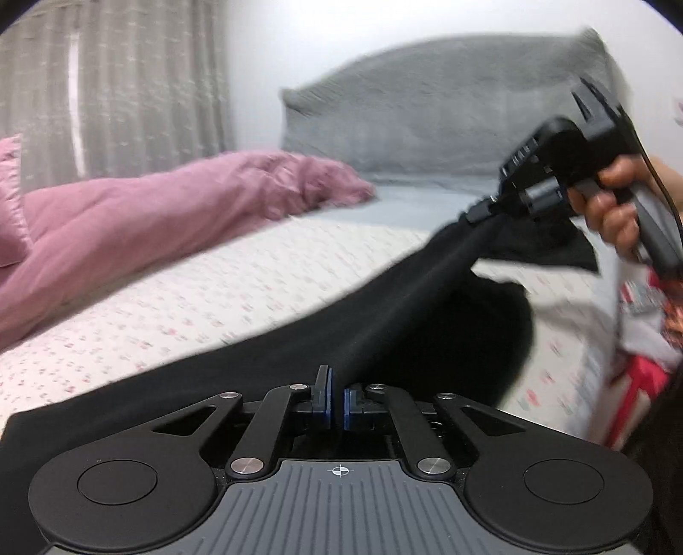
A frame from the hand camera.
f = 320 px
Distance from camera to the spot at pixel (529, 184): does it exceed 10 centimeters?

Yes

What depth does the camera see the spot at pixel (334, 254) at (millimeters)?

Around 550 millimeters

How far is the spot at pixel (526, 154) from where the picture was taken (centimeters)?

Around 19.8 centimeters

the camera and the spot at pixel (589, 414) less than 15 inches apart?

Yes

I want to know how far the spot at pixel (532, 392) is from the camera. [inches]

Around 7.8 inches

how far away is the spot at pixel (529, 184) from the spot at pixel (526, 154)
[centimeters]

Around 2.8 centimeters

